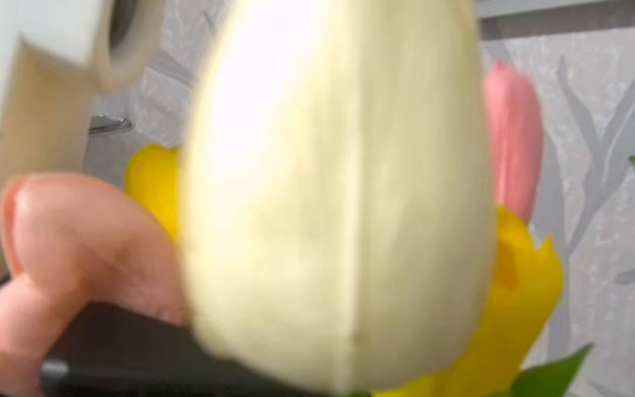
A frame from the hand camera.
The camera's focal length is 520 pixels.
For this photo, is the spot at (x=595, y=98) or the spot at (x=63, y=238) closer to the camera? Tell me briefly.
Going with the spot at (x=63, y=238).
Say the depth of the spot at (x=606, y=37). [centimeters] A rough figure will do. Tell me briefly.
I'd say 50 cm.
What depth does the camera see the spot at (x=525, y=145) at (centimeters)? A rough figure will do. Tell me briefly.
Somewhere near 11 cm.
